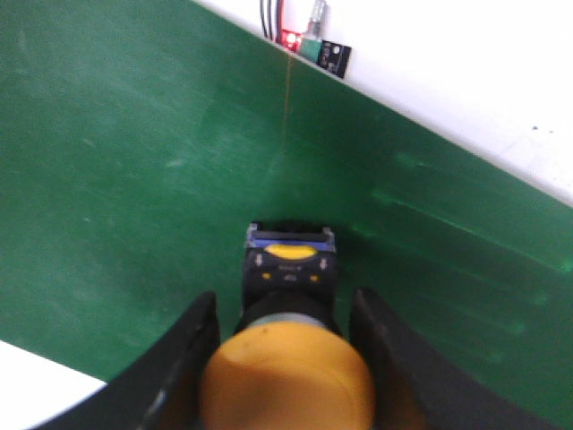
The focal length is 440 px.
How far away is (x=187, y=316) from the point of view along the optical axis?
9.7cm

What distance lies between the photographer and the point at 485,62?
0.687 feet

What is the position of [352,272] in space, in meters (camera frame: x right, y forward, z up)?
(0.026, 0.166, -0.026)

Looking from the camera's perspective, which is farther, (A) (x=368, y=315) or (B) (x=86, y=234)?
(B) (x=86, y=234)

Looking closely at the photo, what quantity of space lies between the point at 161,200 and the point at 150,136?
0.023 meters

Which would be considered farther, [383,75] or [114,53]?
[383,75]

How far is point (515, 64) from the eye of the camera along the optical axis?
0.688 ft

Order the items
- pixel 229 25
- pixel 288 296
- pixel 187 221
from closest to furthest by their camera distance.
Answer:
pixel 288 296 < pixel 229 25 < pixel 187 221

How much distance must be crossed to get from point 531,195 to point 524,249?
0.020 metres

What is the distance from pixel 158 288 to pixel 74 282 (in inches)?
1.23

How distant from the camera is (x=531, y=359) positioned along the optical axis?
0.176m

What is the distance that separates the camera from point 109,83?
0.145 meters

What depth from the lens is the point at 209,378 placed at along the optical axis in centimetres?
8.7

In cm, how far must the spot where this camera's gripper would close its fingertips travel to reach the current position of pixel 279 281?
1.2

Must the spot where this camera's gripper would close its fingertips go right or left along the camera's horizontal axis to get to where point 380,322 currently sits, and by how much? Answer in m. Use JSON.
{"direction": "right", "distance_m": 0.018}

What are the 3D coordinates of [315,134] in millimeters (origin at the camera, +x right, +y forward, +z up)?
(11, 150, 24)

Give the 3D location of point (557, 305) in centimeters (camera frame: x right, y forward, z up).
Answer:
(10.4, 16.9, -3.8)

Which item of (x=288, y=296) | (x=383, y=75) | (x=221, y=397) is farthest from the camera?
(x=383, y=75)

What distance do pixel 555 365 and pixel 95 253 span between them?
0.605 ft

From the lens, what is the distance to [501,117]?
0.216 m

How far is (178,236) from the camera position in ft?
0.530

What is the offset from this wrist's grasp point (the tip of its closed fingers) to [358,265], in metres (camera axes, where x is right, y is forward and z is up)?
(0.025, 0.048, 0.009)

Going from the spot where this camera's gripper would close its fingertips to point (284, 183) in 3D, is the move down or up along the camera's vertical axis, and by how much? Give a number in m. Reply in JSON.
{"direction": "up", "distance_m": 0.039}

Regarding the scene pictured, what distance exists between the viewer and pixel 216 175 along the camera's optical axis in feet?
0.507

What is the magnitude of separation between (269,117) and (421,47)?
101 mm

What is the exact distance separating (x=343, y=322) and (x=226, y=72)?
10.2 cm
